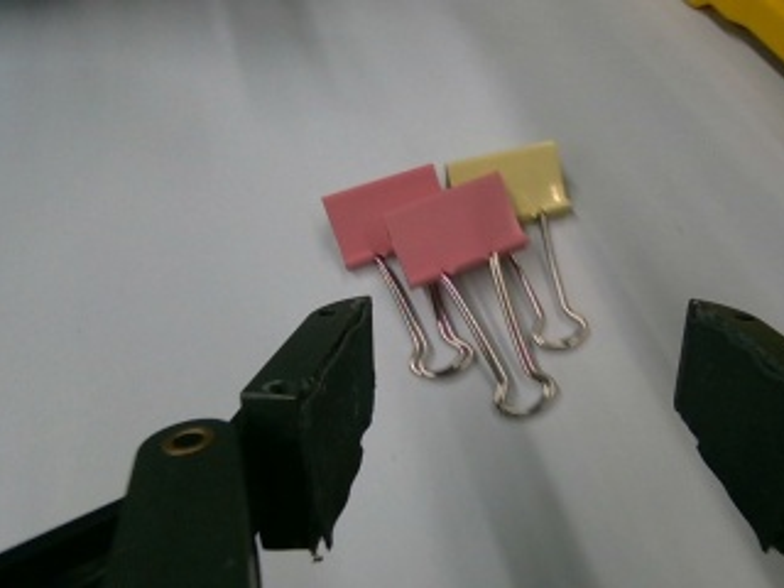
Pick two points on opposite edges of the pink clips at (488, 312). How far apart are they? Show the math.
Real size ≈ 7.7 cm
Edges: (441, 198), (531, 415)
Apparent size = √((531 − 441)² + (415 − 198)²) = 235 px
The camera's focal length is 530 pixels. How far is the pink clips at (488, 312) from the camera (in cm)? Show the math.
Distance from the camera = focal length × real size ÷ apparent size = 530 × 7.7 ÷ 235 = 17.4 cm
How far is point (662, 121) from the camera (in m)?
0.229
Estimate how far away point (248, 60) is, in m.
0.262
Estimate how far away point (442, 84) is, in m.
0.248
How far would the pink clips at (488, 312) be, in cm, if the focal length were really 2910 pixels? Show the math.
Distance from the camera = focal length × real size ÷ apparent size = 2910 × 7.7 ÷ 235 = 95.3 cm
